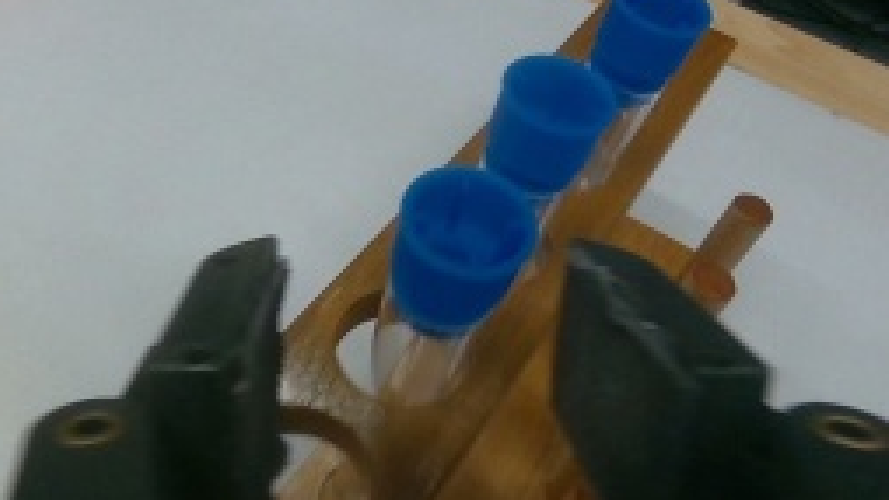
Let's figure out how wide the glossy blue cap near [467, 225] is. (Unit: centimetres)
1.2 centimetres
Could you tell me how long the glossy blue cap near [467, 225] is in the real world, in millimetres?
17 millimetres
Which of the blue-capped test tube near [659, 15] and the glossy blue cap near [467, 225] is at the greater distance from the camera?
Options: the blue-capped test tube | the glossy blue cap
the blue-capped test tube
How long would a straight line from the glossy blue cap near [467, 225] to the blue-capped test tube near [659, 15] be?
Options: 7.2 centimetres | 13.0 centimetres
7.2 centimetres
